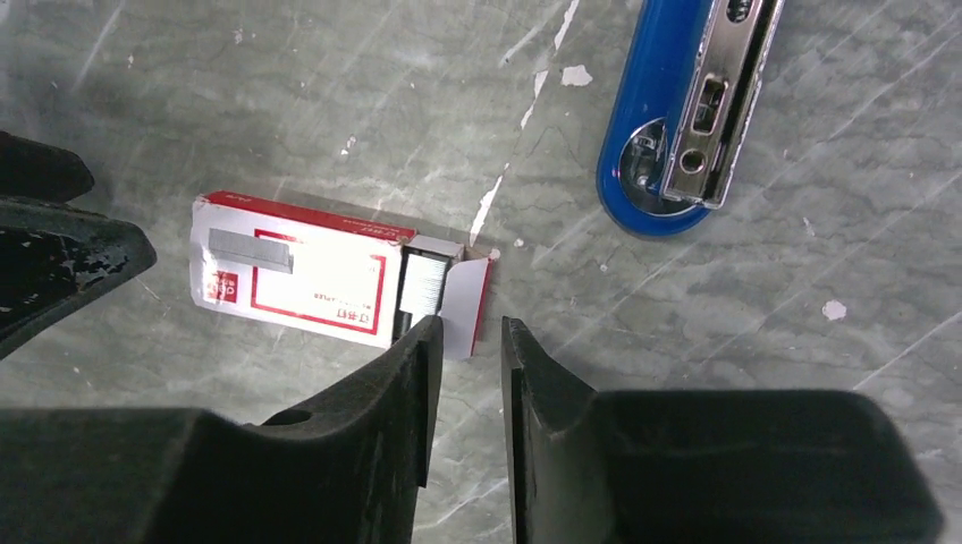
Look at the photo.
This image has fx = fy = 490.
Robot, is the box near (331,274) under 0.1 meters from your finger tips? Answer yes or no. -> yes
